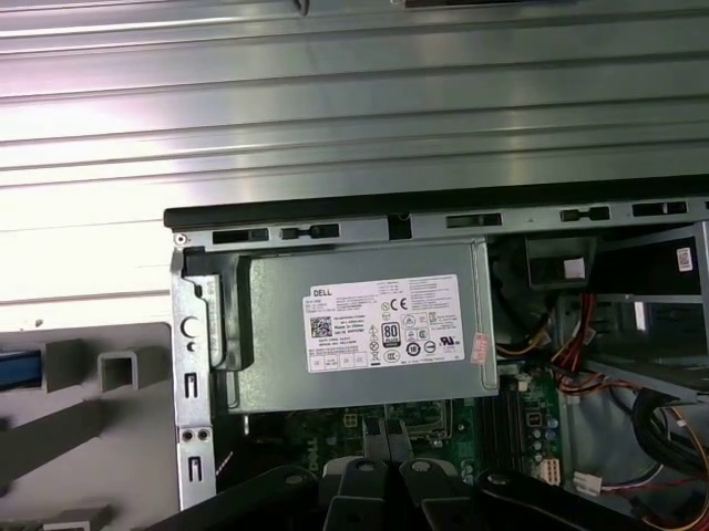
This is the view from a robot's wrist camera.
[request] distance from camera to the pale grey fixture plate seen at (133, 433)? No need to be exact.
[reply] The depth is 36 cm.
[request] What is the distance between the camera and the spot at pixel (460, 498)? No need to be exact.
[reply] The spot at pixel (460, 498) sits about 10 cm away.
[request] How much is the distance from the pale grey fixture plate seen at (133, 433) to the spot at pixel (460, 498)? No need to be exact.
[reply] Best guess: 35 cm.
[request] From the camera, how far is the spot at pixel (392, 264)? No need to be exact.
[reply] 22 cm from the camera.
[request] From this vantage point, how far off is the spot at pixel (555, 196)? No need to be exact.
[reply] It's 21 cm away.
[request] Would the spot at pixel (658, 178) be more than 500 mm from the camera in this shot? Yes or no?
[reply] no
